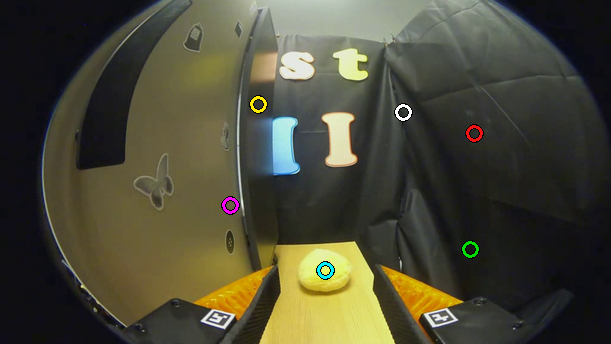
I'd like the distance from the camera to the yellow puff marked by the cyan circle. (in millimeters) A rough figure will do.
467 millimeters

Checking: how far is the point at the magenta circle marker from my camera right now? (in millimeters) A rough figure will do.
296 millimeters

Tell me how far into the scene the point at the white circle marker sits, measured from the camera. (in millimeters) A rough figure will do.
835 millimeters

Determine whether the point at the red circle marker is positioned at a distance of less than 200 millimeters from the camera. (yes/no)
no

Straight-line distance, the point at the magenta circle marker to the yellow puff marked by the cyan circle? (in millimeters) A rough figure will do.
352 millimeters

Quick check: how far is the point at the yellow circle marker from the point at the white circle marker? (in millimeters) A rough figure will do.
754 millimeters

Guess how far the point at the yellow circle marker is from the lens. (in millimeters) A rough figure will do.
411 millimeters

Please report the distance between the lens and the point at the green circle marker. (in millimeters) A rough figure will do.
419 millimeters

